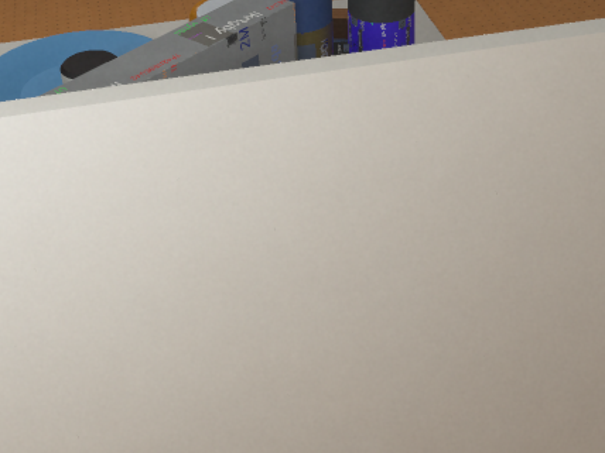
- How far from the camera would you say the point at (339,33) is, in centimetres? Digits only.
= 142.5
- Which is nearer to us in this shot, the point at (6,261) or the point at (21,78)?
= point at (6,261)
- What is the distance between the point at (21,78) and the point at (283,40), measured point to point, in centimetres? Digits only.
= 44.5
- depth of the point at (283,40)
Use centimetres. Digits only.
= 108.9
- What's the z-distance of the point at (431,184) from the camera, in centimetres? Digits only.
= 73.4
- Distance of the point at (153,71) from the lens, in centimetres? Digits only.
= 97.0
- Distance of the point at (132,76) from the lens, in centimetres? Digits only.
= 96.2
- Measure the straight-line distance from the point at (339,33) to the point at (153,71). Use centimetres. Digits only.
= 51.0
